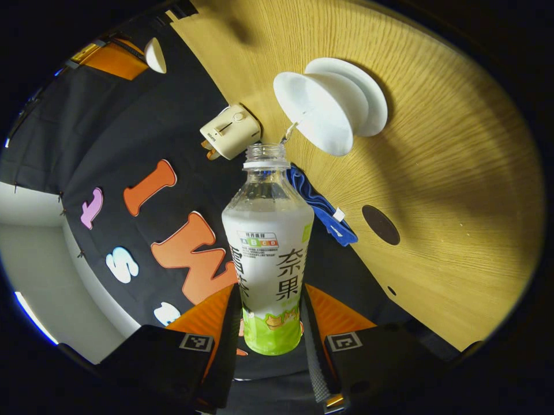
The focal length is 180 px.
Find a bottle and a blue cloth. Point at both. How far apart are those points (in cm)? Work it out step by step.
Bottle: at (266, 215), depth ≈ 8.9 cm
Blue cloth: at (345, 238), depth ≈ 52.3 cm
Offset across the image ≈ 25.6 cm
Depth offset = 52.3 - 8.9 = 43.4 cm
Total distance = √(offset across the image² + depth offset²) = √(25.6² + 43.4²) = 50.4 cm
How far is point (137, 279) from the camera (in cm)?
69.0
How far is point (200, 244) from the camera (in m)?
0.650
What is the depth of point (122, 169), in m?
0.591
